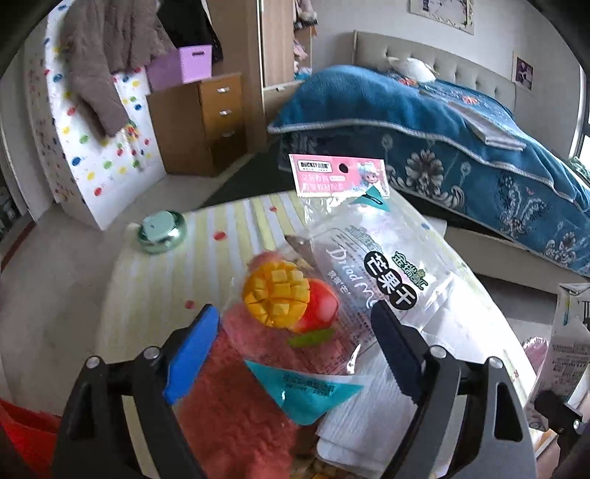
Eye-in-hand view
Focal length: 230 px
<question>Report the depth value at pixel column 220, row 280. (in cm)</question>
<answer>21.4 centimeters</answer>
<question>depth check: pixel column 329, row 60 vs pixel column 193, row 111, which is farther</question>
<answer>pixel column 329, row 60</answer>
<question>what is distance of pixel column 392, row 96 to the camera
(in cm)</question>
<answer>30.2 centimeters</answer>
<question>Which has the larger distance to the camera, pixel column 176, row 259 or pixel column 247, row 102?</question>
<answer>pixel column 247, row 102</answer>
